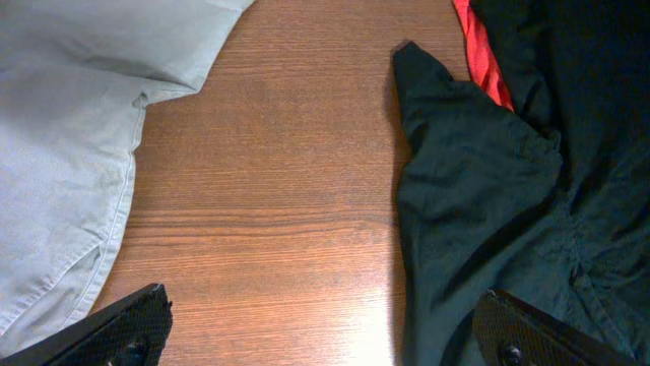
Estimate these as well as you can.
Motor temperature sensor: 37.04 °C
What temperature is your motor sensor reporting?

37.04 °C

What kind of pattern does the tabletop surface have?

Wood grain lines

Please give distance of point <338, 140> from point <320, 131>. Give it in cm. Reply in plain English.

Estimated: 2.3cm.

how far between the point at pixel <61, 153> and point <250, 109>
Give it in cm. Reply in plain English.

It's about 19.7cm.

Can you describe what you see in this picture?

A brown wooden surface seen from above has pale grey fabric on the left, dark fabric with a strip of red on the right, and two dark gripper fingers at the bottom corners.

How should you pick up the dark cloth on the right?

Pinch a raised fold of the cloth between your fingers and lift it slowly so it doesn't snag or drag other fabric along.

